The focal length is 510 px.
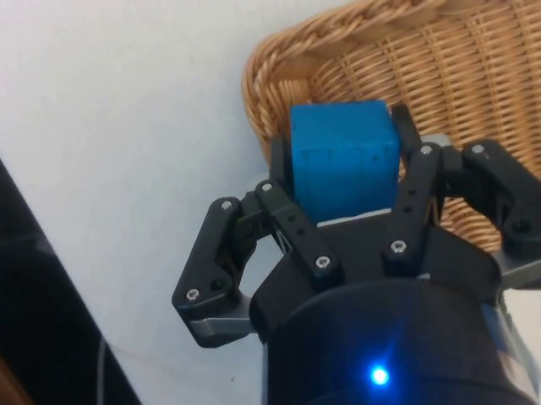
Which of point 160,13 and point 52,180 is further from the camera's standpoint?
point 52,180

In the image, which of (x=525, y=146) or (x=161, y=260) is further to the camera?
(x=161, y=260)

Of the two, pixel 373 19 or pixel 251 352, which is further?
pixel 251 352

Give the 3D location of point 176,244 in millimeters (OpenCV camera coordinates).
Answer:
(-83, 28, 442)

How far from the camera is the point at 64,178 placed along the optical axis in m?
0.420

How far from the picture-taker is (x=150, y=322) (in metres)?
0.503

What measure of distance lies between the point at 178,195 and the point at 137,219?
0.048 meters

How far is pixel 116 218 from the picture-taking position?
0.436 m

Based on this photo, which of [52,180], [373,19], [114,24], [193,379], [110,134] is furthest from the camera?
[193,379]

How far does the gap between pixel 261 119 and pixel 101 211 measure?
205 mm

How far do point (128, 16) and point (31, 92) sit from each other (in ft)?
0.331

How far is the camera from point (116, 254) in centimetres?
45.9

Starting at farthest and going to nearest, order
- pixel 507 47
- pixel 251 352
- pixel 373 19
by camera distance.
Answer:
1. pixel 251 352
2. pixel 507 47
3. pixel 373 19

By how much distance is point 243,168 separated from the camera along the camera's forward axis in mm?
388

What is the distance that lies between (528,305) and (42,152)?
1.330 feet

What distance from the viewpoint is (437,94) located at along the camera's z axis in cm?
31.9

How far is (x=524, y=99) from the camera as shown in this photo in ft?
1.025

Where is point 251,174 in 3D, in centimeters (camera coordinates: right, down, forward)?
(-1.6, -2.8, 39.0)

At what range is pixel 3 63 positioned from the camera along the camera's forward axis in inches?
14.60

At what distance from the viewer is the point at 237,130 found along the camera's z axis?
371mm

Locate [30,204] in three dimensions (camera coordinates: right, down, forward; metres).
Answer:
(-0.207, -0.006, 0.442)

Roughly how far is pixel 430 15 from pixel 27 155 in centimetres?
31.7

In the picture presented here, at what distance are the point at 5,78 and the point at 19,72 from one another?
0.014 m
